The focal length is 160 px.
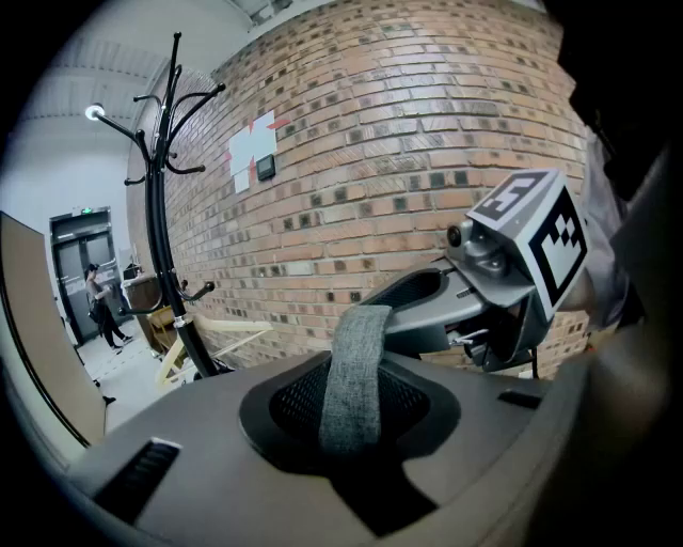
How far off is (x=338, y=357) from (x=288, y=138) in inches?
27.30

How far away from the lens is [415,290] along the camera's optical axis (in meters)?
0.129

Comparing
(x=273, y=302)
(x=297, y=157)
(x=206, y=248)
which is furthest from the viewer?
(x=206, y=248)

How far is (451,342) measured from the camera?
0.081 m

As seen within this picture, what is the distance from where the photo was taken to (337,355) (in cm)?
9.4

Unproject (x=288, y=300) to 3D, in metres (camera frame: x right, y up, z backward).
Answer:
(-0.236, -0.122, -0.669)

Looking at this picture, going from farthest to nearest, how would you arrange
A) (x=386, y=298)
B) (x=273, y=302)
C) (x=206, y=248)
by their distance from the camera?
(x=206, y=248), (x=273, y=302), (x=386, y=298)

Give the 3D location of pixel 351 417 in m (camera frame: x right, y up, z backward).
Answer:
(0.005, -0.092, -0.082)

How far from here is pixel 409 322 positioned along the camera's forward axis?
0.280ft

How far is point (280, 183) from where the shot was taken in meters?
0.533

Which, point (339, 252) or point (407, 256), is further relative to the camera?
point (339, 252)

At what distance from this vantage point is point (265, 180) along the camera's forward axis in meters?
0.548

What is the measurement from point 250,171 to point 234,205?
0.180m

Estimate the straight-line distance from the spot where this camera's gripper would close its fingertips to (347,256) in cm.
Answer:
43.6

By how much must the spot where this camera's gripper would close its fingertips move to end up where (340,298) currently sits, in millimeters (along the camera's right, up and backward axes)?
(-16, -42, -473)

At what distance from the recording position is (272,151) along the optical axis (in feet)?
1.652

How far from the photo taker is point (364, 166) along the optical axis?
435 mm

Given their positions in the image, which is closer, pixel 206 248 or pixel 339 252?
pixel 339 252

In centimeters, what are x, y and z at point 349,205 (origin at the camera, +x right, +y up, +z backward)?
(2.0, 21.1, -48.4)

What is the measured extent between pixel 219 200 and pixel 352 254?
0.742m

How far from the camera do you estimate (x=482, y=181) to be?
34.1 centimetres

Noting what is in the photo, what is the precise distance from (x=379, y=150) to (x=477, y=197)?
319 millimetres

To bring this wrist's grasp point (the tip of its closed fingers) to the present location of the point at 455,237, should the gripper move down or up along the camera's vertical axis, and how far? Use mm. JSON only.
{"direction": "up", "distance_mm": 79}

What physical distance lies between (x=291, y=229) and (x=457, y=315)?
586 mm

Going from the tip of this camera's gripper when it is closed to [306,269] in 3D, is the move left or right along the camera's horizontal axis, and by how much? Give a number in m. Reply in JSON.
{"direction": "left", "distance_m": 0.145}

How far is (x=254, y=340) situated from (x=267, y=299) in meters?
0.349
